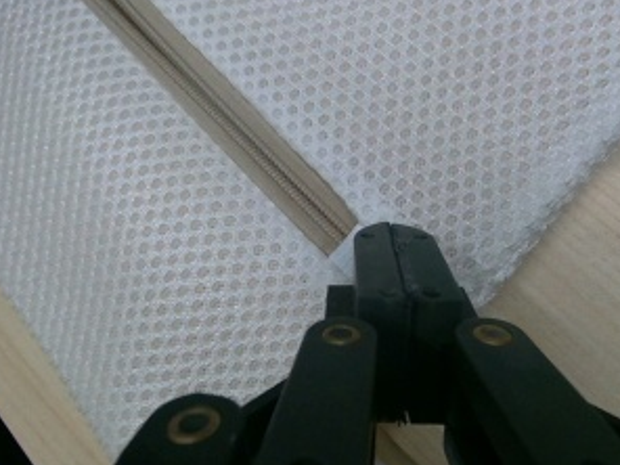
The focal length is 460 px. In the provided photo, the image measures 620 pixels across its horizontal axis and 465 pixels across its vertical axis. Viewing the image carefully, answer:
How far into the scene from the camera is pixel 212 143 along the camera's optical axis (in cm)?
12.7

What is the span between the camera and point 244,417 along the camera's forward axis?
0.058 metres

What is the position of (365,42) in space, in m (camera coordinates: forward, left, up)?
(0.120, -0.015, 0.050)

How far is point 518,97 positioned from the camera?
4.24 inches

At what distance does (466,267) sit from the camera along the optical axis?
104 millimetres

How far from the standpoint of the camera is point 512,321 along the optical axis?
0.103 metres

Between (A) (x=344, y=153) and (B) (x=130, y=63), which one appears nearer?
(A) (x=344, y=153)

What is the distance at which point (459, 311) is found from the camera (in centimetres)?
7.0

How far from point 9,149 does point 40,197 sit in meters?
0.020

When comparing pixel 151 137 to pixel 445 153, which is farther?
pixel 151 137

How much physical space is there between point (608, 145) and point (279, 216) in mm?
82

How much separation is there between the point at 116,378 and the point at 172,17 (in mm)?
103

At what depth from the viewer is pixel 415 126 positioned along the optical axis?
0.114m

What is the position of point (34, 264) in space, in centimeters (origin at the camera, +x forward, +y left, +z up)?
(13.8, 7.9, -0.9)

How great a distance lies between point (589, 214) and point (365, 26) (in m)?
0.074

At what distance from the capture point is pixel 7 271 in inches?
5.53

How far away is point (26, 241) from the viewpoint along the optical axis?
140mm

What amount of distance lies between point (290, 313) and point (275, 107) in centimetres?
5.5

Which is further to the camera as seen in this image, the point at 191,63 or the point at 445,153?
the point at 191,63

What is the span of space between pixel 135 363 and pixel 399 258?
0.266ft

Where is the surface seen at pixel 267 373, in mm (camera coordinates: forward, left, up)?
(114, 10, -35)
